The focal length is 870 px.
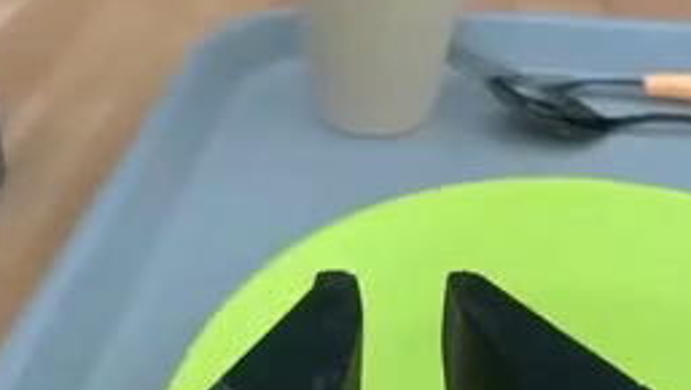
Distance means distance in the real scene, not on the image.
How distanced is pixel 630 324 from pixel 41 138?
26.0 centimetres

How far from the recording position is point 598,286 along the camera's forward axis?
321mm

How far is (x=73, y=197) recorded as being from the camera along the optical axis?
1.158 ft

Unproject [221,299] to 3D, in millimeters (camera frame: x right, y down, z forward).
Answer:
(-44, 37, 310)

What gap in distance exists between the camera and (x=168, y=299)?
1.015 feet

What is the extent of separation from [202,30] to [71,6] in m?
0.087

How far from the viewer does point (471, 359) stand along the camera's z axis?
8.7 cm

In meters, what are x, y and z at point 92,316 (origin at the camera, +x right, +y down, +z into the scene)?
(-0.083, 0.039, 0.285)

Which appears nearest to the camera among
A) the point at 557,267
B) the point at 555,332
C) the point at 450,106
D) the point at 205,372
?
the point at 555,332

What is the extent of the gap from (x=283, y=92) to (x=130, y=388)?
0.617 feet

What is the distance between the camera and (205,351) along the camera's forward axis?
0.266 metres

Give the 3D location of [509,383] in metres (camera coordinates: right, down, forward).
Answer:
(0.014, 0.016, 0.076)

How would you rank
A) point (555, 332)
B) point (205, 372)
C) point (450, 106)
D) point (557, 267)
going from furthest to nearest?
1. point (450, 106)
2. point (557, 267)
3. point (205, 372)
4. point (555, 332)

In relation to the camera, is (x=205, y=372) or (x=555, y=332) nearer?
(x=555, y=332)

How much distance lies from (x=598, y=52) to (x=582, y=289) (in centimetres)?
16.1

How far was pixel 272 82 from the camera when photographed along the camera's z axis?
430 millimetres

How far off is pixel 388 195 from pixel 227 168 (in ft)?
0.231

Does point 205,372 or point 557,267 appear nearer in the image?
point 205,372

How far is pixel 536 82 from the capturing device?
423 mm

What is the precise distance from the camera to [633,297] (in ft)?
1.041

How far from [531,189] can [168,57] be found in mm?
212

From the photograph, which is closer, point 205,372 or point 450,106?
point 205,372

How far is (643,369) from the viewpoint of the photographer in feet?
0.956
